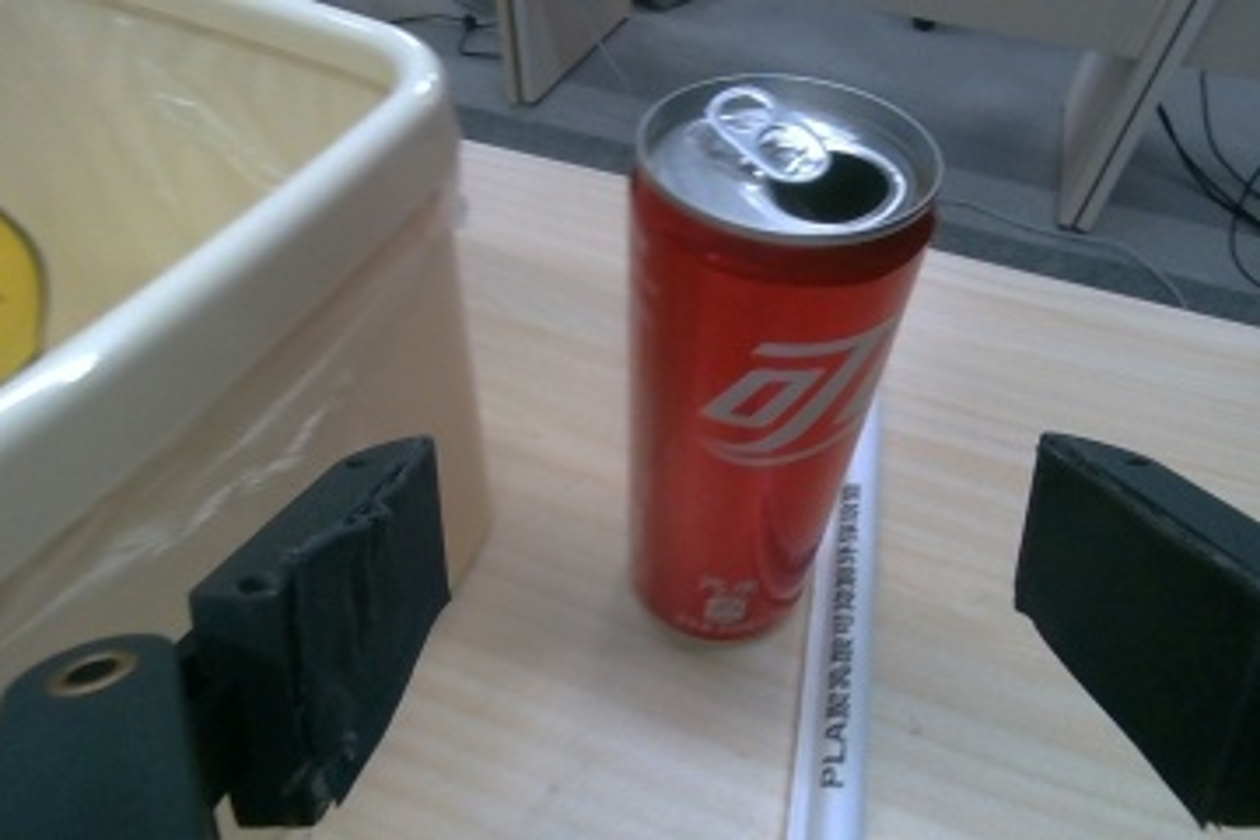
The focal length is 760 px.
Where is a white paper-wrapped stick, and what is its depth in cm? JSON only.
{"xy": [838, 684], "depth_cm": 21.8}
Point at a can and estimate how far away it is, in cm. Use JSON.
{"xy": [778, 351], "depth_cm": 13.6}
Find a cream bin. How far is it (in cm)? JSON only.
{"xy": [183, 295], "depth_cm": 10.5}
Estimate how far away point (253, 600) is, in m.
0.06
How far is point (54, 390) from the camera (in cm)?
9.3
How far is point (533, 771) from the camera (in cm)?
20.4
